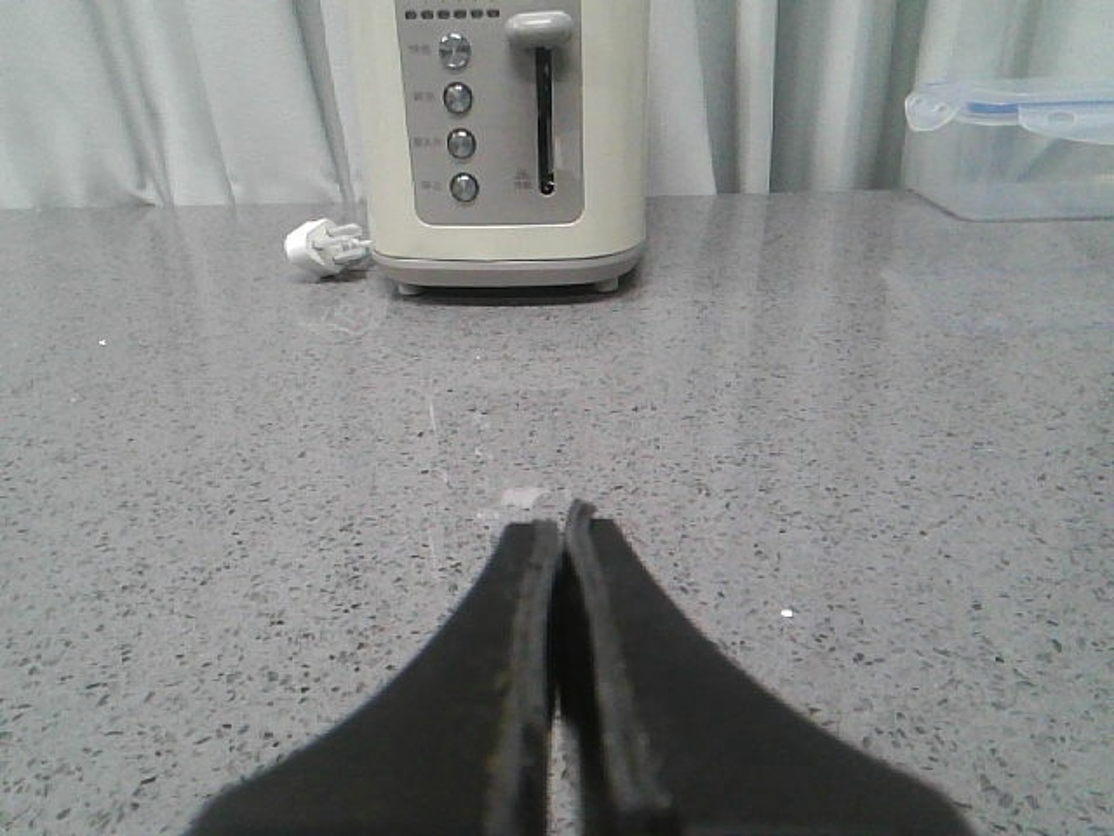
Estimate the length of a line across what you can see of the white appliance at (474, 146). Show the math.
True size ≈ 13.8 cm
Edges: (364, 146), (644, 146)
Size in the image = 644 − 364 = 280 px
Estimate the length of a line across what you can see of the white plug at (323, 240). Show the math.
True size ≈ 3.1 cm
Edges: (313, 222), (340, 270)
Size in the image = √((340 − 313)² + (270 − 222)²) = 55 px
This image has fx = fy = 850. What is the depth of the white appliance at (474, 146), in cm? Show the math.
Distance from the camera = focal length × true size / size in the image = 850 × 13.8 / 280 = 41.9 cm
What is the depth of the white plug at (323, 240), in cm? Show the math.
Distance from the camera = focal length × true size / size in the image = 850 × 3.1 / 55 = 47.9 cm
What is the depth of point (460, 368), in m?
0.376
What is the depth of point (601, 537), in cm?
11.4
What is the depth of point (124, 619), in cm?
23.1
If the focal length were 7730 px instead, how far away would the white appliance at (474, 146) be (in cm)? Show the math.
Distance from the camera = focal length × true size / size in the image = 7730 × 13.8 / 280 = 381.0 cm
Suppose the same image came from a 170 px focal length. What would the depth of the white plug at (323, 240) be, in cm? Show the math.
Distance from the camera = focal length × true size / size in the image = 170 × 3.1 / 55 = 9.6 cm
